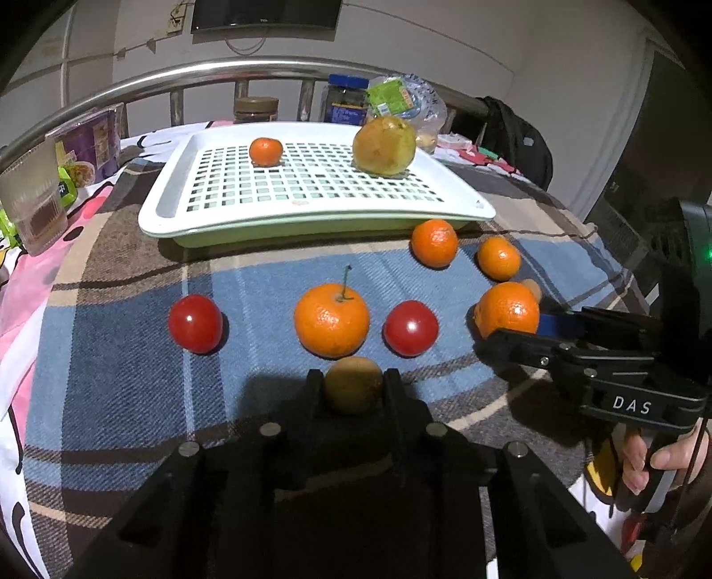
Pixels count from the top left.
Is the small mandarin at x=266, y=152 nearer the camera than the surface at x=127, y=373, or is it the reverse?
Answer:
surface at x=127, y=373
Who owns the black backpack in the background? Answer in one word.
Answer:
Unknown
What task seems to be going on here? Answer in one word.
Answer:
Sorting
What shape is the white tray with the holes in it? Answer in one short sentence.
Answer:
It is a rectangle with rounded corners.
Tell me the distance between the white slotted tray at x=312, y=209 and the large orange at x=507, y=310. (Unit: metres)
Answer:
0.136
How much distance separates the camera from the yellow-green pear at x=385, y=145, in metres?
Answer:
0.248
What's the camera's distance to the white slotted tray at x=312, y=209, in metres?
Answer:
0.167
